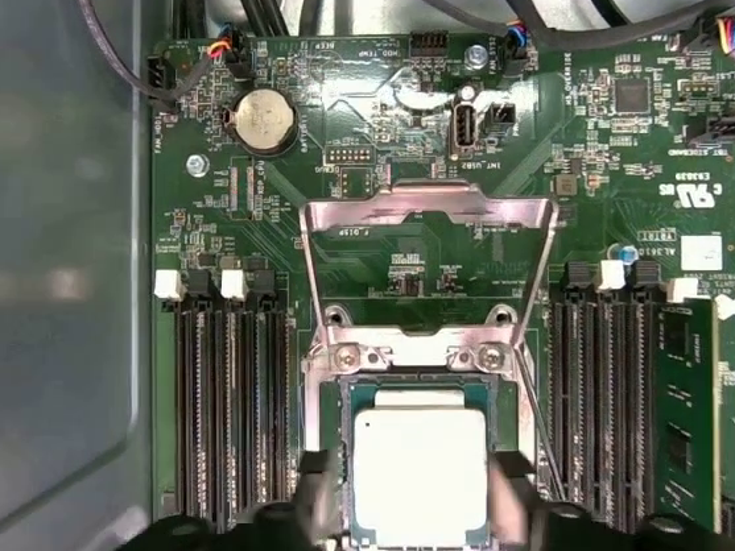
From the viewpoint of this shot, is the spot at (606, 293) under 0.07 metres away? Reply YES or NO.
NO
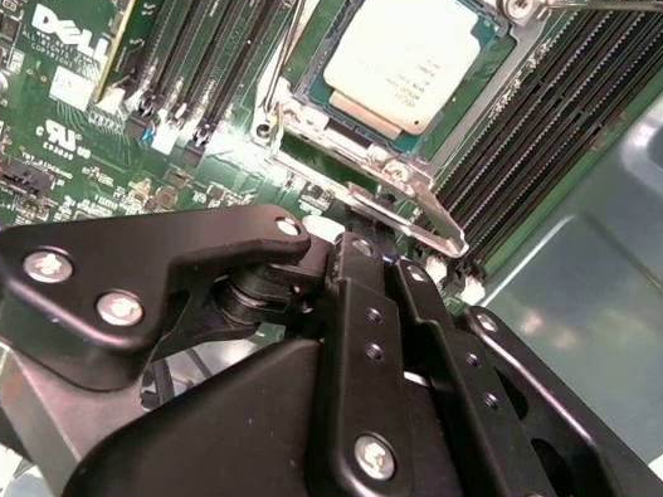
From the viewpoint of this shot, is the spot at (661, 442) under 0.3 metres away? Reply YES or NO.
YES
